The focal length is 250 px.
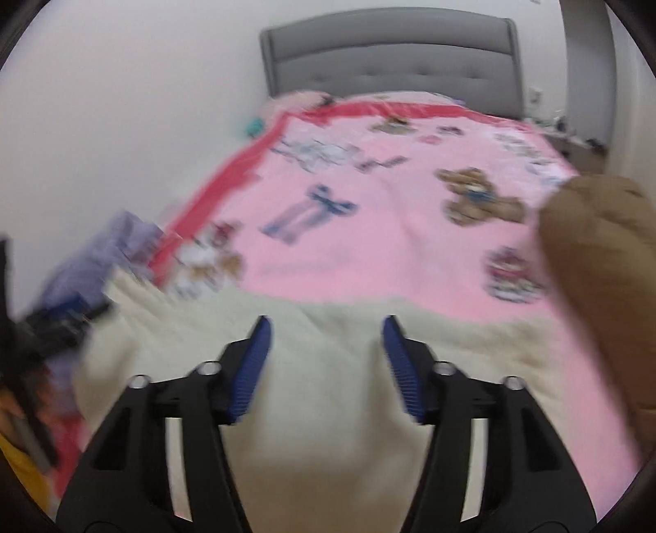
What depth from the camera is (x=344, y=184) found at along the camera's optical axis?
545mm

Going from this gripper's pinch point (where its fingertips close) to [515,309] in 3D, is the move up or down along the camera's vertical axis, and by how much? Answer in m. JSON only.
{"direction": "down", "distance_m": 0.027}

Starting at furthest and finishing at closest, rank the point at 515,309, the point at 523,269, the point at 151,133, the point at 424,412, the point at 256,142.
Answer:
the point at 256,142, the point at 151,133, the point at 523,269, the point at 515,309, the point at 424,412

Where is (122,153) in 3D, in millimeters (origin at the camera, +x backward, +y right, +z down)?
(-556, -657, -348)

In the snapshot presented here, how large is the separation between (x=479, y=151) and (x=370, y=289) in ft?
1.874

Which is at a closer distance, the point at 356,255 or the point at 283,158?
the point at 356,255

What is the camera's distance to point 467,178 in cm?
48.8

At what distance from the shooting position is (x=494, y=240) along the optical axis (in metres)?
0.351

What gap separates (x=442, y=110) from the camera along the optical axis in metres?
0.850

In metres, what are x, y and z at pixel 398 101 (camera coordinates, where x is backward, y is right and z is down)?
(-0.940, 0.320, -0.716)

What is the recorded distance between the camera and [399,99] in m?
0.959

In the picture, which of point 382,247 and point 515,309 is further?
point 382,247

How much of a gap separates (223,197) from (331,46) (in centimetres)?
119.9

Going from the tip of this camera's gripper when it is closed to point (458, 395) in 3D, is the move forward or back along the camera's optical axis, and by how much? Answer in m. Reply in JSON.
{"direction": "back", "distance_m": 0.067}

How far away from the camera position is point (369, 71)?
1.087 meters

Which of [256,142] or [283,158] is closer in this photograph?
[283,158]

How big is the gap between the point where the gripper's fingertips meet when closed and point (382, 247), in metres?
0.279

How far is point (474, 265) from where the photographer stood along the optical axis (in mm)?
326

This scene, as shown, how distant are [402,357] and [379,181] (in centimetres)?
50.0

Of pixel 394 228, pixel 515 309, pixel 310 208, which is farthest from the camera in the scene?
pixel 310 208

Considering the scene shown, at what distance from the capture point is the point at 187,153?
0.847 m

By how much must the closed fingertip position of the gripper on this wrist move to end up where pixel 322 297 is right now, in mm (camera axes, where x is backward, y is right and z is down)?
(-211, -7, 12)

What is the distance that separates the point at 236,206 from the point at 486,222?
0.528 meters

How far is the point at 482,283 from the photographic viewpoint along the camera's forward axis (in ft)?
0.992

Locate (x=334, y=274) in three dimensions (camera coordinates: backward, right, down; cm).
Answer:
(-36.5, 1.1, 1.9)

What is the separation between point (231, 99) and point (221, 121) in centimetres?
16.5

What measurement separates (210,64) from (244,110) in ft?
1.193
